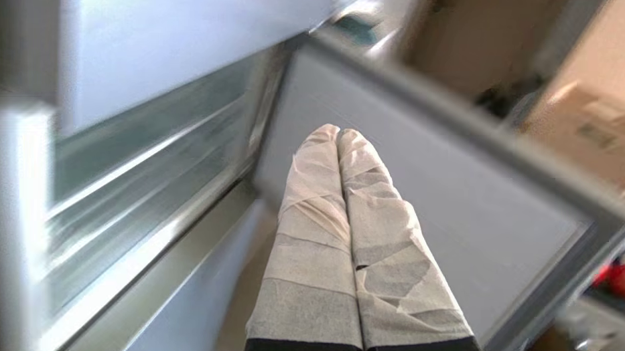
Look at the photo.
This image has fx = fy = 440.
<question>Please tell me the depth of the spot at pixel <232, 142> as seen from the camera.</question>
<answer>32.7 inches</answer>
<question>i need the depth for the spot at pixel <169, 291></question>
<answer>27.5 inches</answer>
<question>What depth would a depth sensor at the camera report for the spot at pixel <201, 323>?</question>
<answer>35.7 inches</answer>
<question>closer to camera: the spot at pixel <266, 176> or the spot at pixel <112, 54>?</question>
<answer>The spot at pixel <112, 54></answer>
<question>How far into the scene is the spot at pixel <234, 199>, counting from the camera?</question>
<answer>35.3 inches</answer>
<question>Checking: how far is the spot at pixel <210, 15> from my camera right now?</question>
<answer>15.1 inches</answer>
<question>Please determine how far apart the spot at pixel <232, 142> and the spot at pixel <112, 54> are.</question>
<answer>21.7 inches</answer>
